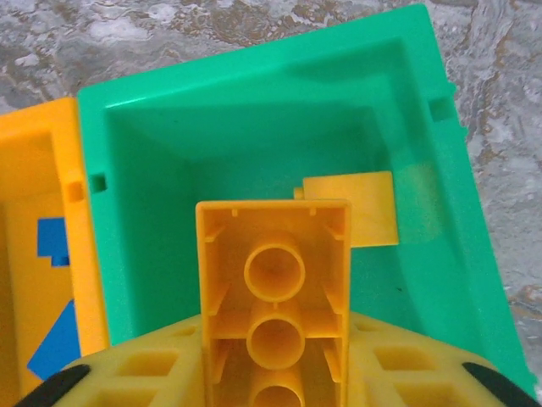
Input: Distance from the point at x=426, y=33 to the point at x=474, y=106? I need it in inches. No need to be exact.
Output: 4 inches
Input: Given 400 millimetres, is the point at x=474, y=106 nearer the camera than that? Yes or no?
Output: yes
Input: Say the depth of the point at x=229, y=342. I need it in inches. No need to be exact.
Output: 3 inches
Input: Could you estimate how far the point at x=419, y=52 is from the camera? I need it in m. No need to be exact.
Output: 0.10 metres
